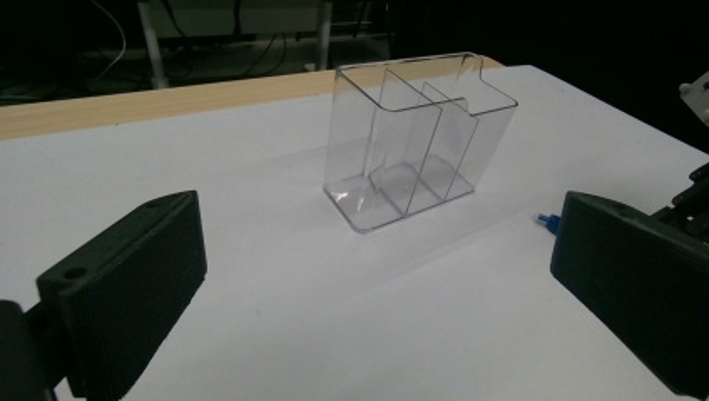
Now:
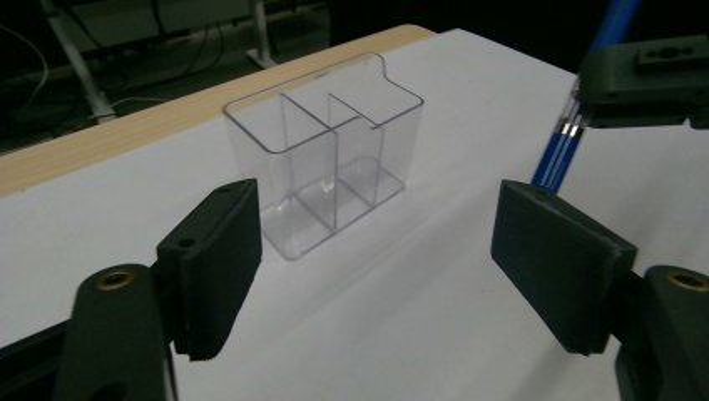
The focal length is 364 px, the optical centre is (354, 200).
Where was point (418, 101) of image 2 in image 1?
[513, 102]
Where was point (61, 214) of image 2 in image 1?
[147, 150]
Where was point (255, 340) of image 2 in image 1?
[319, 296]
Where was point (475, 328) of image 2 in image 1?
[542, 332]
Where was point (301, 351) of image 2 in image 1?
[365, 316]
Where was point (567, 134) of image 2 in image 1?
moved
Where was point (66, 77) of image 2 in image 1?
[136, 59]
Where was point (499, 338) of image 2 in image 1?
[566, 347]
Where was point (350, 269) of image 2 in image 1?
[417, 252]
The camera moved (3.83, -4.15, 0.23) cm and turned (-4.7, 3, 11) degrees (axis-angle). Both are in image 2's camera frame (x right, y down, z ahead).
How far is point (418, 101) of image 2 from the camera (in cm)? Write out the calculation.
In image 1: (513, 102)
Lens distortion: small
With the camera's turn undone = (513, 102) rotated by (4.7, -3, -11) degrees = (471, 44)
Disparity in y = 44 − 101 = -57 px
Pixels from centre = 44 − 200 = -156 px
Depth = (focal length × move down − pixels from centre × move ahead) / disparity = (364 × (-4.15) − (-156) × 0.23) / (-57) = (-1510.6 − (-35.88)) / (-57) = -1474.72 / (-57) = 25.9 cm
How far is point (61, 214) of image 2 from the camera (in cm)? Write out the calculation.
In image 1: (147, 150)
Lens distortion: small
With the camera's turn undone = (147, 150) rotated by (4.7, -3, -11) degrees = (110, 162)
Disparity in y = 162 − 214 = -52 px
Pixels from centre = 162 − 200 = -38 px
Depth = (focal length × move down − pixels from centre × move ahead) / disparity = (364 × (-4.15) − (-38) × 0.23) / (-52) = (-1510.6 − (-8.74)) / (-52) = -1501.86 / (-52) = 28.9 cm
